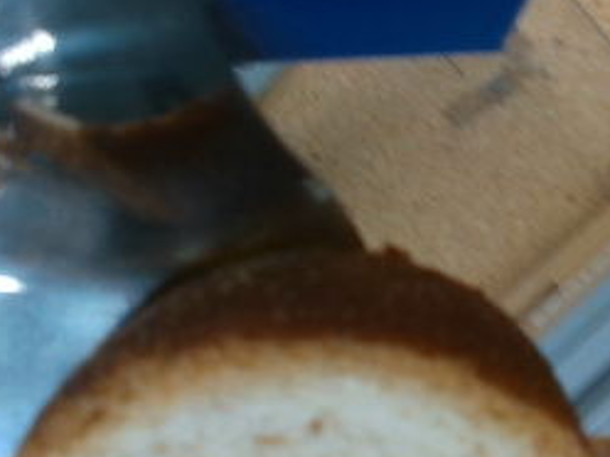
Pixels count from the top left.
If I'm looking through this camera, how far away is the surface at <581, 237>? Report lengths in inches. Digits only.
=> 12.9
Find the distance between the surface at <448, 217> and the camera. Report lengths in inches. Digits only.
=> 12.8
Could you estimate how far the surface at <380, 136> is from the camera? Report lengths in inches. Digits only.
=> 12.2
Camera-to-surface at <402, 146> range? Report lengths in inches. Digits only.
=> 12.3
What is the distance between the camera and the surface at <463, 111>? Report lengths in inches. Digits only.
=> 12.3
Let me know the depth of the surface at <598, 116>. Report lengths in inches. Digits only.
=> 12.5
